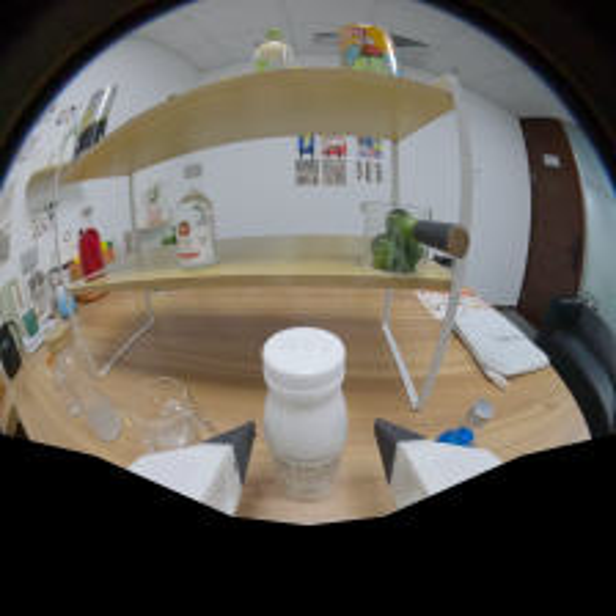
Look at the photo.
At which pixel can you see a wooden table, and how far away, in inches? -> [235, 345], 14.7 in
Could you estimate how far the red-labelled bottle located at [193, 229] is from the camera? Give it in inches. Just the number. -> 7.2
